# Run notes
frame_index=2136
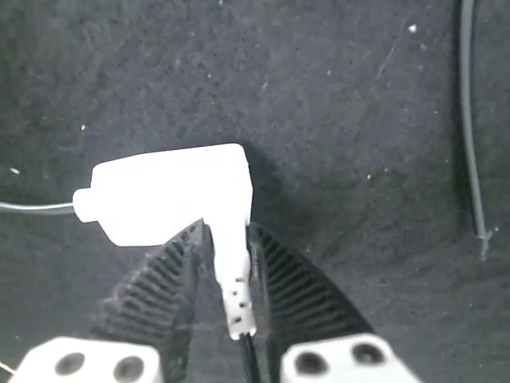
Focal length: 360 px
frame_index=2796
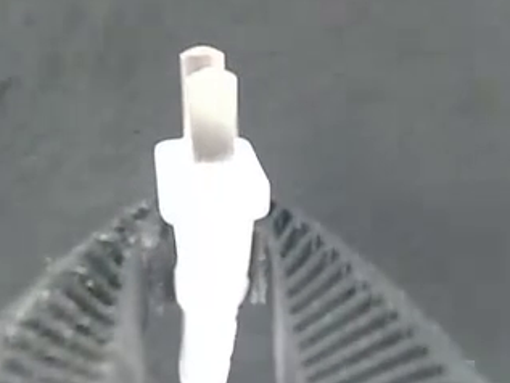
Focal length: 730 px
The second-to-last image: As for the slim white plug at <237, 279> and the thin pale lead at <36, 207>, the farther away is the thin pale lead.
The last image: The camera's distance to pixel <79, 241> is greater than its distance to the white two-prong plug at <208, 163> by 8 cm.
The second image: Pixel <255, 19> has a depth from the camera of 20 cm.
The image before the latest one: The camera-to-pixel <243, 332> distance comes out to 12 cm.
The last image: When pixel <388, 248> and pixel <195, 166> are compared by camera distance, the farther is pixel <388, 248>.
